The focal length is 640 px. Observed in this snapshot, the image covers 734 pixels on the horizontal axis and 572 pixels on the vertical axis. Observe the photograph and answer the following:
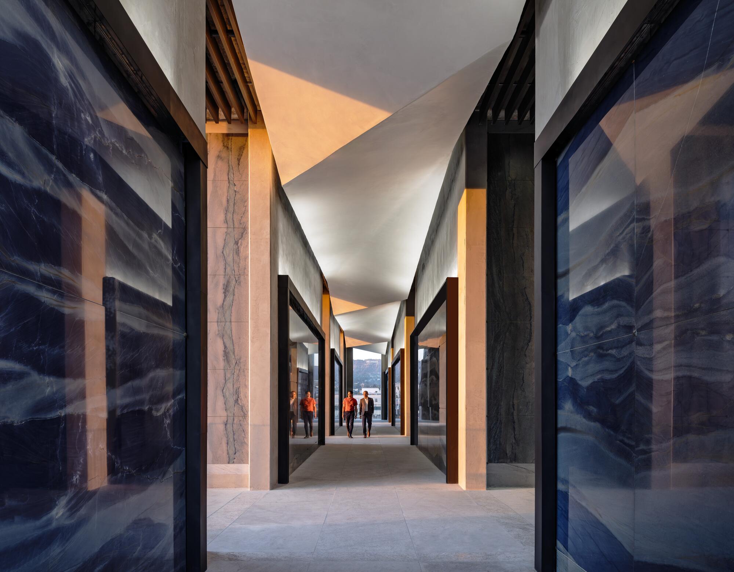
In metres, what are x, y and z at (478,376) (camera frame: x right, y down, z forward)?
(1.74, 1.41, 9.94)

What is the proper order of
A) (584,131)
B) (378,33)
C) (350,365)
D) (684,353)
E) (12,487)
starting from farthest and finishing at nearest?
(350,365), (378,33), (584,131), (684,353), (12,487)

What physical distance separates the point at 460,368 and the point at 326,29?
222 inches

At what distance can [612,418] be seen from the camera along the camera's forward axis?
13.1 ft

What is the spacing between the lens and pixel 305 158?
10.0m

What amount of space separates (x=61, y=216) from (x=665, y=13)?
322cm

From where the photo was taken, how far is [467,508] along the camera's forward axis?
330 inches

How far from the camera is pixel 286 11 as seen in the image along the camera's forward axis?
702 centimetres

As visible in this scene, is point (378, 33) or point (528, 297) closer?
point (378, 33)

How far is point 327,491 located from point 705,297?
8.09 meters

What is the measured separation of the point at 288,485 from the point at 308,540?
4139mm

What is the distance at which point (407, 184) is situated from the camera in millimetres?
12328

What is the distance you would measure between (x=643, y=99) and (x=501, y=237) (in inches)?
292

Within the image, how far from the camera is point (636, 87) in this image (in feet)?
12.3

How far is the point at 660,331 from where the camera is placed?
331 centimetres

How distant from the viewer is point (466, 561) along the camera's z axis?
581 centimetres

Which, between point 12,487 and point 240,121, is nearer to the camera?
point 12,487

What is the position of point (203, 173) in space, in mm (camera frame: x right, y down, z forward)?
(-1439, -992, 5613)

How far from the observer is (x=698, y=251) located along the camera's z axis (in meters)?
2.90

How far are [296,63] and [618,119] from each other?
4.94 m

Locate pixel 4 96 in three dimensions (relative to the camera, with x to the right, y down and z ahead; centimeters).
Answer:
(-143, -75, 253)

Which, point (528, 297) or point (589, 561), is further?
point (528, 297)

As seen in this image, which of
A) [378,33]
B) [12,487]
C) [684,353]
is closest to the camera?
[12,487]
